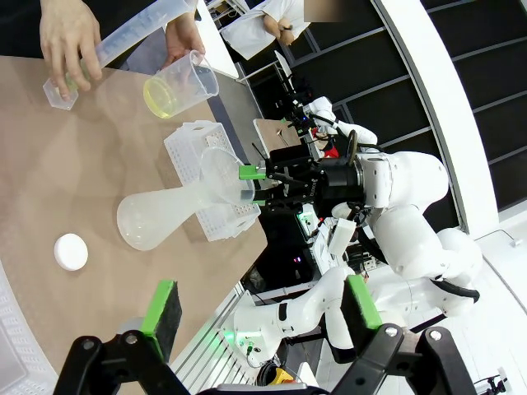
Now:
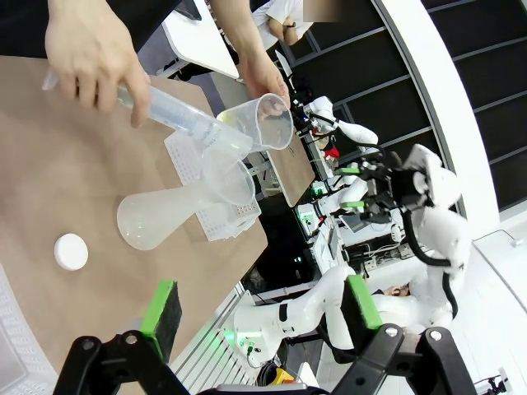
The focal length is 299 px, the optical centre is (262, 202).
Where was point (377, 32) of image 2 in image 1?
[377, 32]
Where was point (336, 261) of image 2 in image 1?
[335, 261]
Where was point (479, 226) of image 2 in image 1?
[479, 226]
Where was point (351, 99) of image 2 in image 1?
[350, 100]
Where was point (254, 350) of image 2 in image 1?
[253, 349]
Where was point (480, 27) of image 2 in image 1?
[480, 27]
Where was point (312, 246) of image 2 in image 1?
[312, 246]
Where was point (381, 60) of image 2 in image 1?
[381, 60]
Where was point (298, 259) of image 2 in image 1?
[297, 259]
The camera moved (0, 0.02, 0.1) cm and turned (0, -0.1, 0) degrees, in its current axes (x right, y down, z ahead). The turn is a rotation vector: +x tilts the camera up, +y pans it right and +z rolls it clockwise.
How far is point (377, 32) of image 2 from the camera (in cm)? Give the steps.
Same point in image 1: (377, 32)
Lens distortion: too large to triangulate
Depth by eye ≈ 379.2 cm
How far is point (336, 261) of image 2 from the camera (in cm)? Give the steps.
Same point in image 1: (335, 261)
Lens distortion: small
With the camera's turn undone = (335, 261) rotated by (0, 0.1, 0) degrees = (336, 261)
Shift in x = 336 - 336 = 0 px, too small to triangulate
Depth by eye ≈ 230.3 cm
